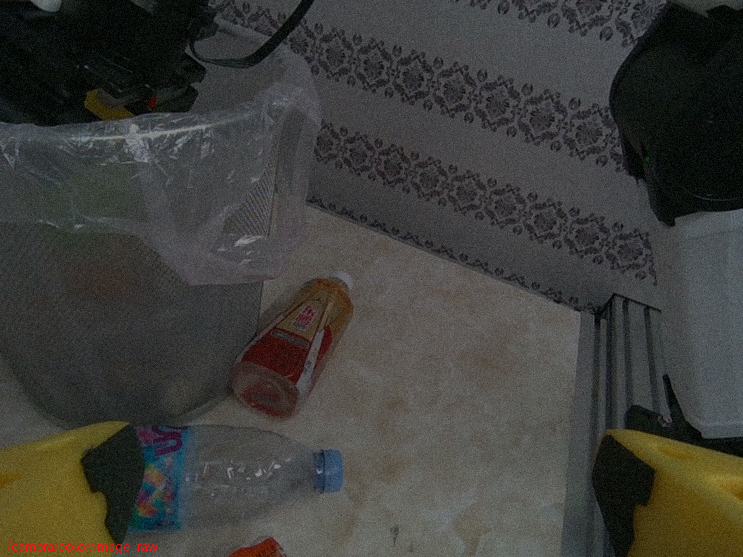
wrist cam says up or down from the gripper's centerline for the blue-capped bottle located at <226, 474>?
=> down
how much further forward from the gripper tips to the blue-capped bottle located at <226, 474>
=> 6 inches
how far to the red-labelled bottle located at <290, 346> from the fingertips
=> 12 inches
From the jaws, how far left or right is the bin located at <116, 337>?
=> 7 inches left
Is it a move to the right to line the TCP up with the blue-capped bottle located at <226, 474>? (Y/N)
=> N
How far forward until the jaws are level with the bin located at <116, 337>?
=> 7 inches
